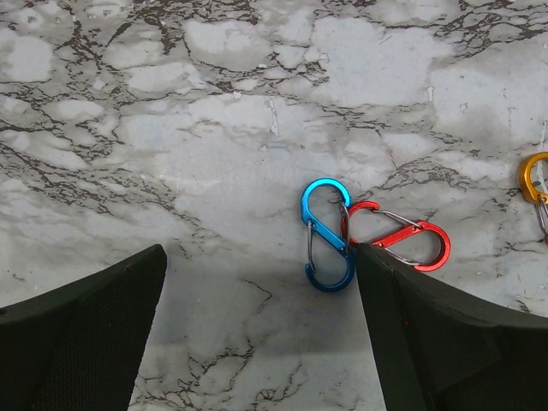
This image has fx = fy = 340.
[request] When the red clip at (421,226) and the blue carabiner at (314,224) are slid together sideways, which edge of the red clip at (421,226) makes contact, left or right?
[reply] left
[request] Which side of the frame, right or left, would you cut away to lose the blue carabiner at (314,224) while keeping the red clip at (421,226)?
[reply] left
